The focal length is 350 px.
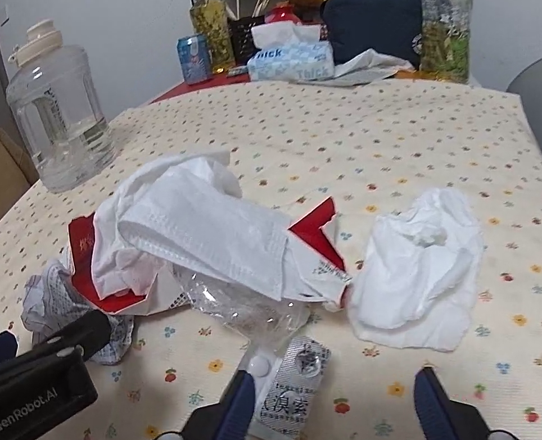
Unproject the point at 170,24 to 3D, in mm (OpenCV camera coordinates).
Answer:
(-351, -647, 969)

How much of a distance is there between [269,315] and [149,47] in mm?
1182

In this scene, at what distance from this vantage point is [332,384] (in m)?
0.14

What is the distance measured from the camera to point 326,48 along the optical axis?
0.52 m

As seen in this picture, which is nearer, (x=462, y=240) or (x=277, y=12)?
(x=462, y=240)

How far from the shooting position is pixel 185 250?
136 millimetres

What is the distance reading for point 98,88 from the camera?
3.856 ft

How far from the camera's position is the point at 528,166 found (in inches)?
10.49

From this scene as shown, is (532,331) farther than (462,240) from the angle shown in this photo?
No

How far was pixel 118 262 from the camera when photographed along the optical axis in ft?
0.58

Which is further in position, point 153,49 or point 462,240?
point 153,49

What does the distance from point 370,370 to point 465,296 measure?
0.06 metres

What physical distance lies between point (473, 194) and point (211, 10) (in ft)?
2.42

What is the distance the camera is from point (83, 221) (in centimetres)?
17.3

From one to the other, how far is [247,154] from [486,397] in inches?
11.48

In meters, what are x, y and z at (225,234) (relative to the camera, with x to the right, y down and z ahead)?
(-0.020, 0.006, 0.153)

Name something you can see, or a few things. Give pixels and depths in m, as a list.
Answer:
- foil blister pack (293, 394): 0.118 m
- white tissue (416, 271): 0.162 m
- white face mask (202, 236): 0.145 m

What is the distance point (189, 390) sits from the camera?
0.15 metres
